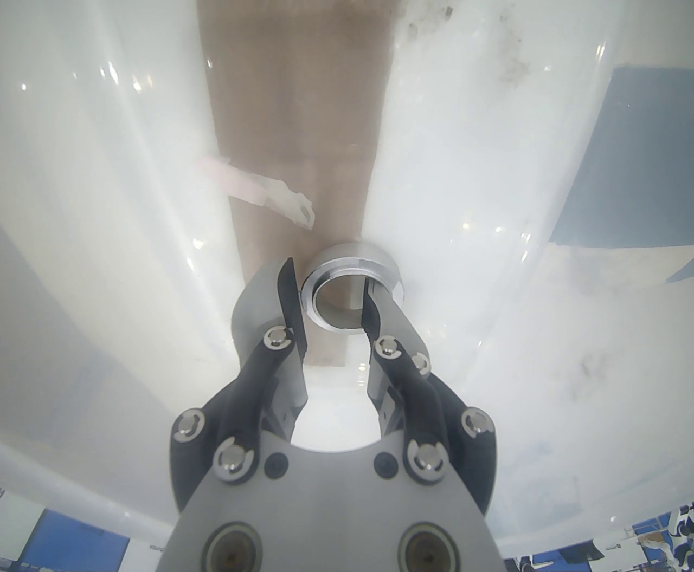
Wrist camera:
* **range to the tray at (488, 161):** 0.103 meters.
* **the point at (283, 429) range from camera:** 0.082 meters.
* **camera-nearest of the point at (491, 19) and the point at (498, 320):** The point at (491, 19).
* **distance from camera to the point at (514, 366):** 0.177 meters.
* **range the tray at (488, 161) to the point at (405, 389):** 0.095 meters.
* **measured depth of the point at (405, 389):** 0.076 meters.
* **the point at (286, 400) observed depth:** 0.086 meters.
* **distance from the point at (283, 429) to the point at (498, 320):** 0.138 meters.
